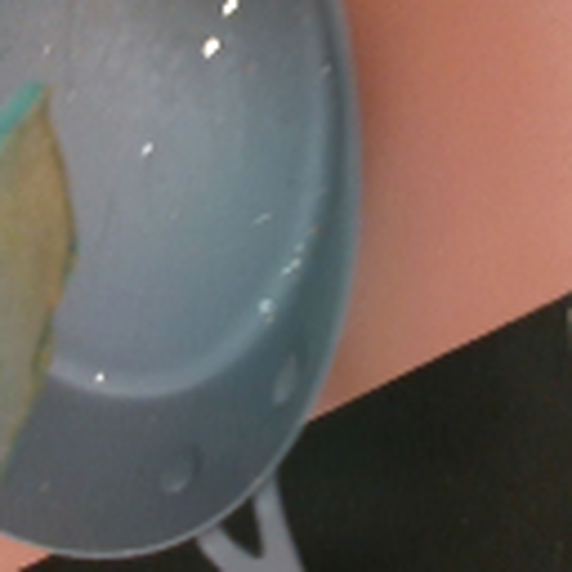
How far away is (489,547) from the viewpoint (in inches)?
8.99

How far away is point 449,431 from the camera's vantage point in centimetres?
21.3

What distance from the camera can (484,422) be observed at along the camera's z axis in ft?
0.695

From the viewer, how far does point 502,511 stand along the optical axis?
22.4cm

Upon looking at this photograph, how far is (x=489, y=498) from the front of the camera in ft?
0.729
